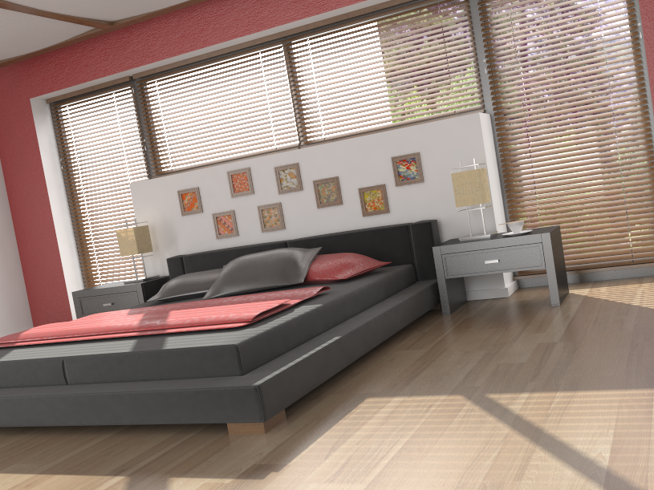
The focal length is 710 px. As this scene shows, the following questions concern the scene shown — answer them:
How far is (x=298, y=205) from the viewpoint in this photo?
5.16 m

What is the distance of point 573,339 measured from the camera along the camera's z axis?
3187mm

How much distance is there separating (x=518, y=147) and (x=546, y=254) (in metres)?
0.99

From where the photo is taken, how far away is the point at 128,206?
6277 millimetres

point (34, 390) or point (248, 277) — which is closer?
point (34, 390)

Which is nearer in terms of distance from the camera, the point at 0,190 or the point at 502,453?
the point at 502,453

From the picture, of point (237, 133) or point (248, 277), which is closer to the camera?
point (248, 277)

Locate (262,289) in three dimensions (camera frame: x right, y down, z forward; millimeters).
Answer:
(-398, 271, 4372)

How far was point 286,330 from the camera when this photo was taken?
3086 mm

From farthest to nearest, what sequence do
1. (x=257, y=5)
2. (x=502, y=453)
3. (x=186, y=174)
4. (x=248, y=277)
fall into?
(x=186, y=174)
(x=257, y=5)
(x=248, y=277)
(x=502, y=453)

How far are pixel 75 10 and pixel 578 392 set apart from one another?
13.5ft

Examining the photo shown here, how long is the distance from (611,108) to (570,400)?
2649mm

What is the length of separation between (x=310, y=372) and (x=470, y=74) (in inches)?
110

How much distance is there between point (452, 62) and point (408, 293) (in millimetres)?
1734

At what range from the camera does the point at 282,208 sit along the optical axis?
5.22 metres

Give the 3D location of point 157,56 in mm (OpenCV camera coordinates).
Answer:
(-1330, -1483, 5651)

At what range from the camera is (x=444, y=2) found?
4.79 meters

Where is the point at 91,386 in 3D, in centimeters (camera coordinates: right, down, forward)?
(-99, 60, 302)

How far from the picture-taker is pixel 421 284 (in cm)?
447

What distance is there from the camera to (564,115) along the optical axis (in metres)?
4.56

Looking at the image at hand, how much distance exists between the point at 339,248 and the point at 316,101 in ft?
3.91

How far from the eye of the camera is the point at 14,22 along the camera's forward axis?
16.2 ft

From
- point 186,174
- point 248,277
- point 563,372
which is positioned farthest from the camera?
point 186,174
